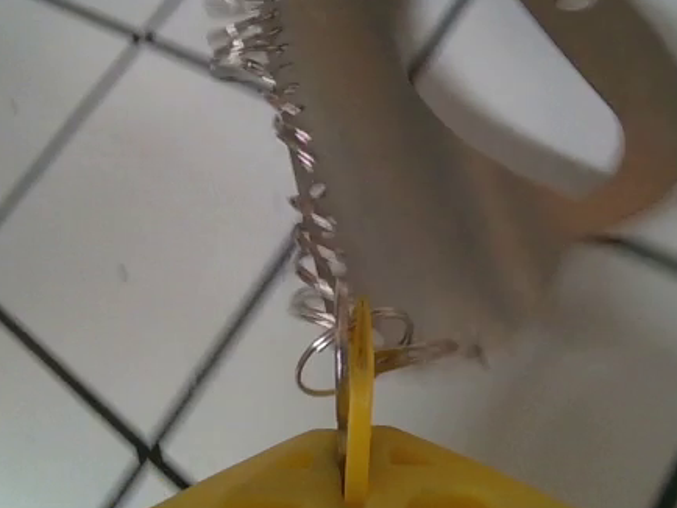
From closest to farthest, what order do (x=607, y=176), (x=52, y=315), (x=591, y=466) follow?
1. (x=591, y=466)
2. (x=607, y=176)
3. (x=52, y=315)

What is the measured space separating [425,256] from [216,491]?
8.4 centimetres

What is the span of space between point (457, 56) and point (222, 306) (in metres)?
0.094

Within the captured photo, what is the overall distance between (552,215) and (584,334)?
2.8cm

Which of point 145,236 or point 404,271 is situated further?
point 145,236

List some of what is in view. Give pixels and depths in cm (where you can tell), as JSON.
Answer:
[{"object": "thin orange-yellow key", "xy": [359, 359], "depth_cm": 7.7}, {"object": "oval grey-brown strap keyring", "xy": [464, 217]}]

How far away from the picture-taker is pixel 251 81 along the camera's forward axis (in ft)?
0.622

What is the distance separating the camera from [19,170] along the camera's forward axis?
207 mm

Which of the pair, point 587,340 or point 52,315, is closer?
point 587,340

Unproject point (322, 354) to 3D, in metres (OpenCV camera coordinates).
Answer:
(-0.004, 0.024, 0.148)

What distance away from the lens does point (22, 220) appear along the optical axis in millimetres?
198

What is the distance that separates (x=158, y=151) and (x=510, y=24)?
111 mm

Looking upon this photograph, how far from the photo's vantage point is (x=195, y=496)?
0.236 ft

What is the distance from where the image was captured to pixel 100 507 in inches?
5.92

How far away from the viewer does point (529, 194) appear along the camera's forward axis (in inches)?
5.67

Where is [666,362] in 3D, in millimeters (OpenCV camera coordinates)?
(66, 22, 125)

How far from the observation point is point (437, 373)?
0.138 meters

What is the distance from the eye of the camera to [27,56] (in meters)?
0.231
